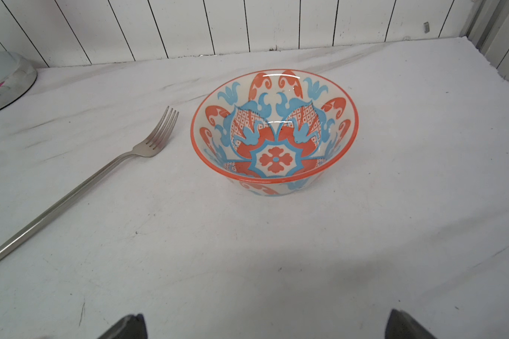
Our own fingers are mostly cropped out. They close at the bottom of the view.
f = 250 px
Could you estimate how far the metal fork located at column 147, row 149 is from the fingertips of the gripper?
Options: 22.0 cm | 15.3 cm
22.0 cm

